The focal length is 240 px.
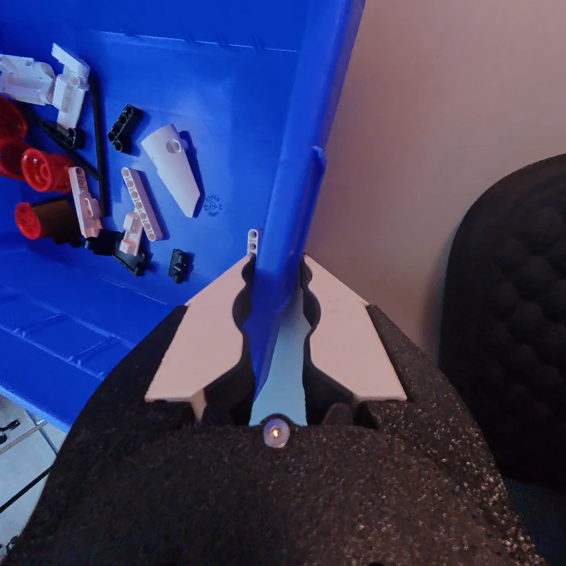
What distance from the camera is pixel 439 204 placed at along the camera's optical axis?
5.16 inches

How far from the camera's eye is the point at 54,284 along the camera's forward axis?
0.20m

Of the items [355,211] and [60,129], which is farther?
[60,129]

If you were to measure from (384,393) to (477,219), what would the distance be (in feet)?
0.35

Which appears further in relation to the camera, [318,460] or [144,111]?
[144,111]

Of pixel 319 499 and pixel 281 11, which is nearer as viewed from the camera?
pixel 319 499

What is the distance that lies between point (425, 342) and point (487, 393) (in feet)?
0.13

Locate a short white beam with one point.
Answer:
[253,242]

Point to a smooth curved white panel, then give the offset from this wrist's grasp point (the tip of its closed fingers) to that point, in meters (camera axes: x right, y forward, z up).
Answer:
(176,170), offset (-0.072, 0.007, 0.061)

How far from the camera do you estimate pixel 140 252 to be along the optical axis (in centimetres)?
19.5

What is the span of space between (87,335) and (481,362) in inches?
9.93

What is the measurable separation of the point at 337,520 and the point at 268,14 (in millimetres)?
181

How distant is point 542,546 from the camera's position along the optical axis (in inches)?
9.10

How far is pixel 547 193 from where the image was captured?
0.10m

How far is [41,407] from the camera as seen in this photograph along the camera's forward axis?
13.4cm

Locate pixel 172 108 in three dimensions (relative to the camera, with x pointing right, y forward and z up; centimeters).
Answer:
(-7.3, 15.6, 11.5)

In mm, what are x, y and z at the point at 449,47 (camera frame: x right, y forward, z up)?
(79, 113, 112)

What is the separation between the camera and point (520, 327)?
0.388 feet

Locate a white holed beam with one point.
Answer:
[141, 203]

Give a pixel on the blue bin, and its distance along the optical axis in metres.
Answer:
(284, 183), 0.104 metres

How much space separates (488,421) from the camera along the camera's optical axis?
13.7cm
